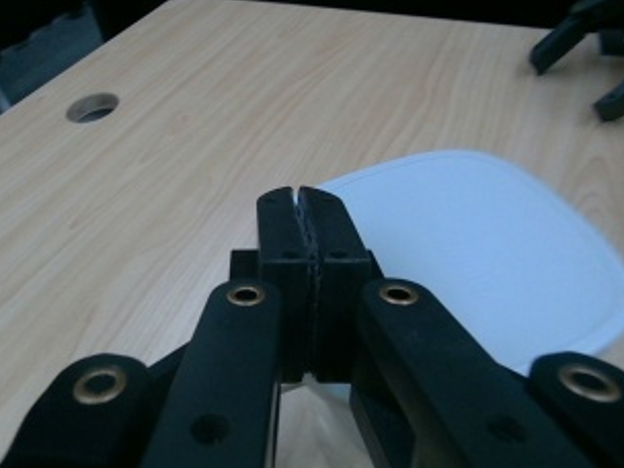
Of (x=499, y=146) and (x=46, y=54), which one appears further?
(x=46, y=54)

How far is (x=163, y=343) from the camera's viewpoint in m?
0.224

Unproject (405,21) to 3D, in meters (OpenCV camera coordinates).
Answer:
(0.095, -0.219, 0.468)

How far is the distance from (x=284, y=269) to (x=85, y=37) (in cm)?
230.6

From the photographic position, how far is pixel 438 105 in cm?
36.1

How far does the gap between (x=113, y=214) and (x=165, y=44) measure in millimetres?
265

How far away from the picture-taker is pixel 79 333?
22.8 centimetres

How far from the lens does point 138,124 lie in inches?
14.25

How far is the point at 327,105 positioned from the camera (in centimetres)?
36.8

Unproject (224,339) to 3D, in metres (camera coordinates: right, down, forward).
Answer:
(-0.013, 0.016, 0.065)

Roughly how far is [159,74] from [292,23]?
160mm

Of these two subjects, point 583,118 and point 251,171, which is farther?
point 583,118

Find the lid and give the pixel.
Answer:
[487, 241]

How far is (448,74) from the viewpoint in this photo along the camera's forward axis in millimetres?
393

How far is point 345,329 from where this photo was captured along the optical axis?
88mm

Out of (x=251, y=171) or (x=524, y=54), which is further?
(x=524, y=54)

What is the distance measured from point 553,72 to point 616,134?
8.7 centimetres

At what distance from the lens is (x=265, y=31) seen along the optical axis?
1.549 feet
